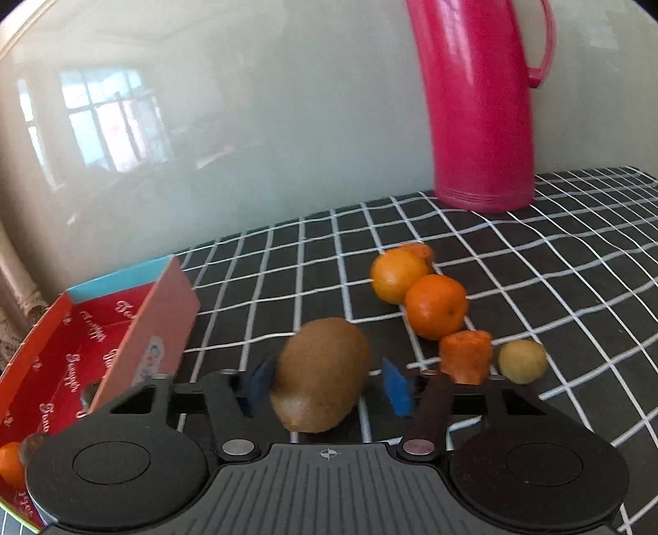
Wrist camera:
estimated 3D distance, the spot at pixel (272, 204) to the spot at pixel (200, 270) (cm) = 13.3
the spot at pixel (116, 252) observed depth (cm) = 42.1
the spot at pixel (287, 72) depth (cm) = 30.8
